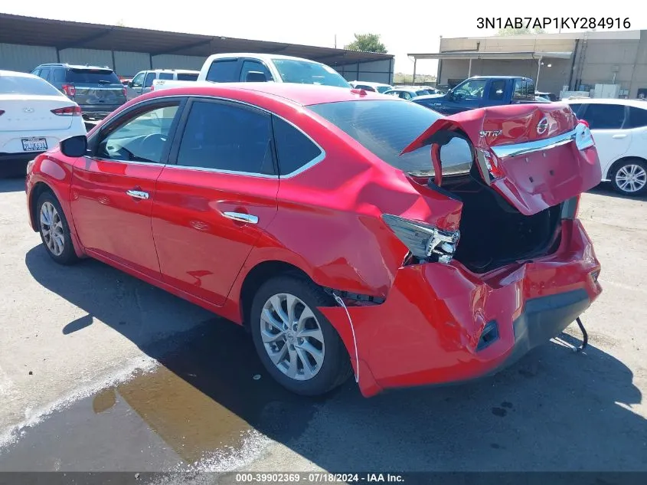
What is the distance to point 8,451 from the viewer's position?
8.57ft

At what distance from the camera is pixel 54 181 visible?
457 cm

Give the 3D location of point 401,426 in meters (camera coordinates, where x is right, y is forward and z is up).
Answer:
(0.43, 2.83, -1.02)

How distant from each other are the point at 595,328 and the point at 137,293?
3.72m

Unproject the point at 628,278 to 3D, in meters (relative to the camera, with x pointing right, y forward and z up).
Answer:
(2.93, 4.93, -0.35)

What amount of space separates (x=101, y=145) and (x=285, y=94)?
1.86 m

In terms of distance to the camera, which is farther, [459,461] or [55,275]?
[55,275]

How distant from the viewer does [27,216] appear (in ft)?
21.7

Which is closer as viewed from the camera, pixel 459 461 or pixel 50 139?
pixel 459 461

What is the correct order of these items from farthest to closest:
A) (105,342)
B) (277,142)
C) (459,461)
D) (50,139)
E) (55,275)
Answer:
(50,139), (55,275), (105,342), (277,142), (459,461)

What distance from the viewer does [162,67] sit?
32.8 metres

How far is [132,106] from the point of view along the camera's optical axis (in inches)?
157

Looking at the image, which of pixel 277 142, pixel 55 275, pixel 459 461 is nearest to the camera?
pixel 459 461

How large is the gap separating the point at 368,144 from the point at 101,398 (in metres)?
2.16

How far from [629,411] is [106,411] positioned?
9.88ft

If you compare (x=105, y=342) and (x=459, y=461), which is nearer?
(x=459, y=461)

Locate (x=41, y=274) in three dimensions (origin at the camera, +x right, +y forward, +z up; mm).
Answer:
(-2628, 4781, -300)

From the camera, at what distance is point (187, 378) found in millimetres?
3275

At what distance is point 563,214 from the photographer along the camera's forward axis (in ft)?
10.5

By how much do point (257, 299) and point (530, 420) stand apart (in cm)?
171

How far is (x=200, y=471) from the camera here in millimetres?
2508

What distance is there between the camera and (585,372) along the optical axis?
3.35m

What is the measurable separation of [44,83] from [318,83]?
473 centimetres
